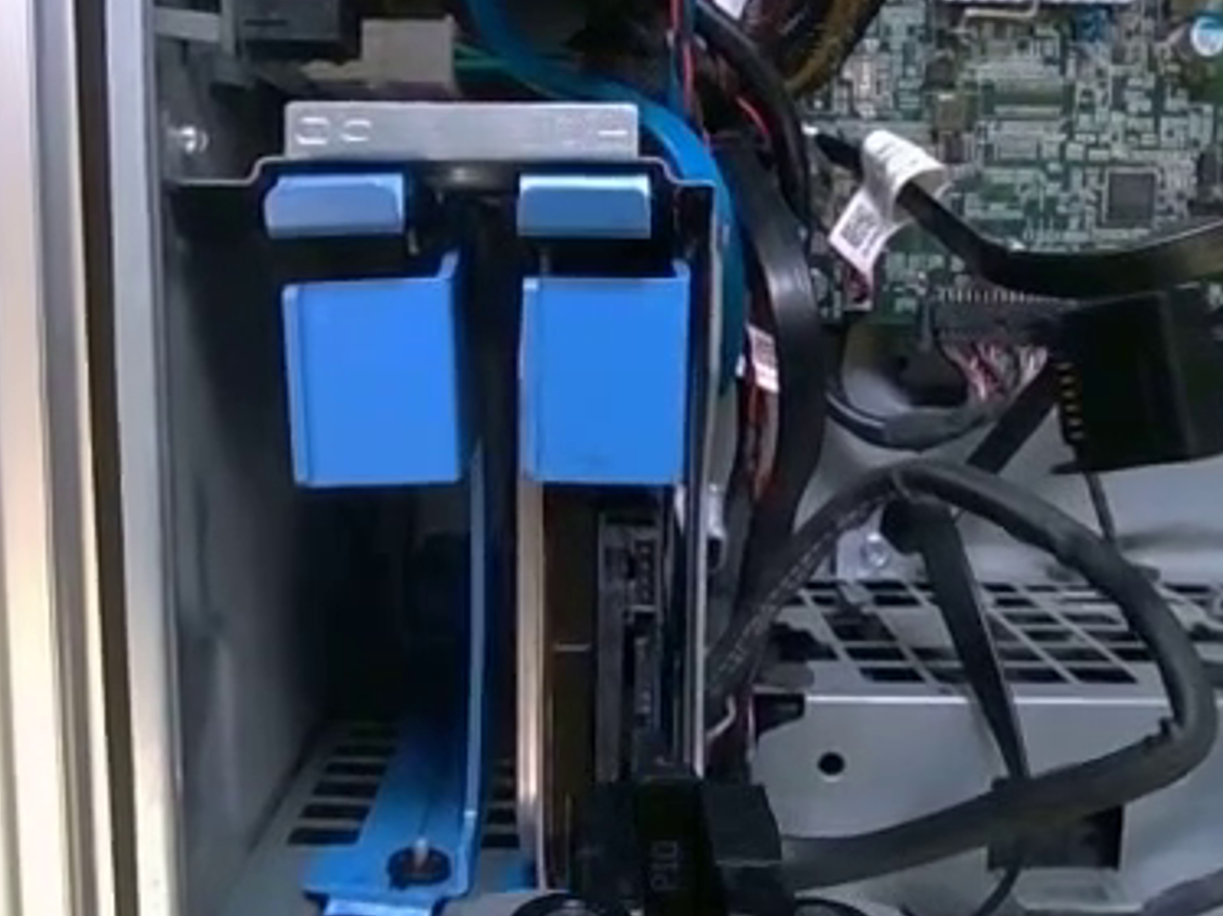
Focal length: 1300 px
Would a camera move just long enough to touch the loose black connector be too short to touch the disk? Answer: yes
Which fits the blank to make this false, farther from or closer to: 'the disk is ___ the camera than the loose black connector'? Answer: closer to
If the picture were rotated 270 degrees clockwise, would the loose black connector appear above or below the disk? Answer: above
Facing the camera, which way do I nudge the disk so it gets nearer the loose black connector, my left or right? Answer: left
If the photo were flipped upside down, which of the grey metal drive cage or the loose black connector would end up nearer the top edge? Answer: the loose black connector
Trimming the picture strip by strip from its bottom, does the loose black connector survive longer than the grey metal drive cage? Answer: no
